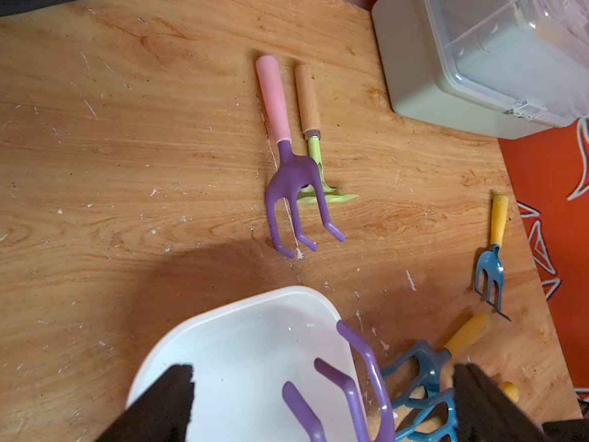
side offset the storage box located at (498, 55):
9 inches to the right
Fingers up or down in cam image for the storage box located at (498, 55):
up
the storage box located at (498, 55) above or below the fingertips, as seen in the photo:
above
